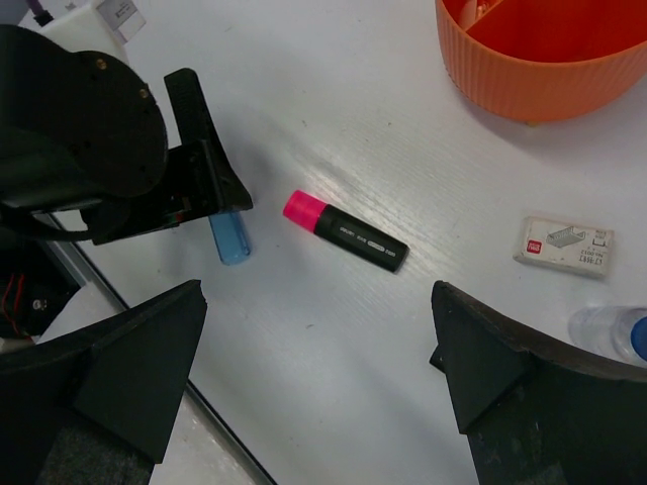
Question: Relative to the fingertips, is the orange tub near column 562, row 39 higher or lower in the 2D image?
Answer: Higher.

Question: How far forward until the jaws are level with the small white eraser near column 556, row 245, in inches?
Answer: 3.4 inches.

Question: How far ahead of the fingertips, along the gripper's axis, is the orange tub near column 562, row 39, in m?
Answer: 0.173 metres.

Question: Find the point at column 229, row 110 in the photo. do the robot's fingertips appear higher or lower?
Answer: Lower.

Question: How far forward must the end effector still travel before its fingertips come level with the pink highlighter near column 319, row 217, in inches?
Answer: 5.3 inches.

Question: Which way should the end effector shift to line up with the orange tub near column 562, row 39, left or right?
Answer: Right.

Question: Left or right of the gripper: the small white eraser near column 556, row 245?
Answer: Right.

